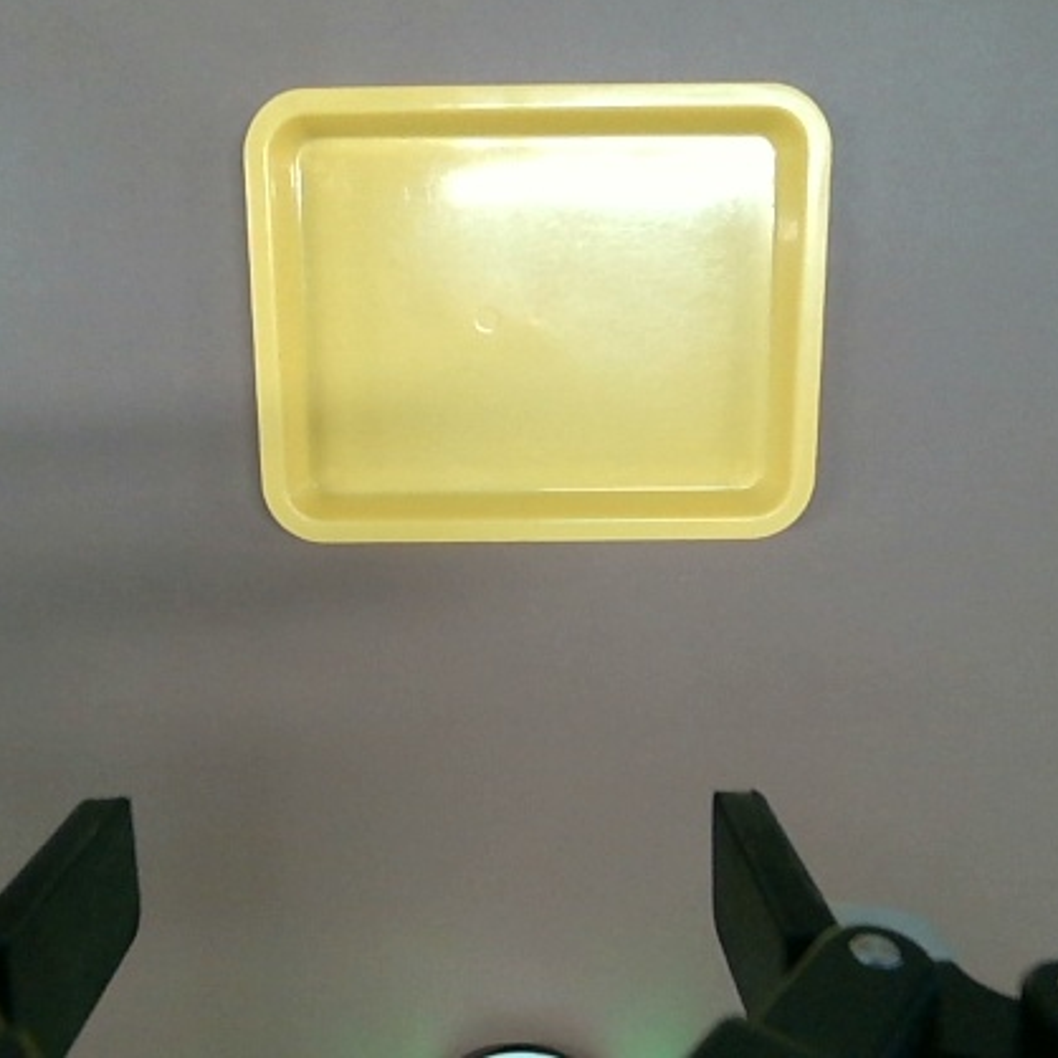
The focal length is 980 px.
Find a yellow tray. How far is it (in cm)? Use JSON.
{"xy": [537, 299], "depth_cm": 59.7}
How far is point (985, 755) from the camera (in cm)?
64.6
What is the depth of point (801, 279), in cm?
57.1
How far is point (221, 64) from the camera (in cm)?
57.2
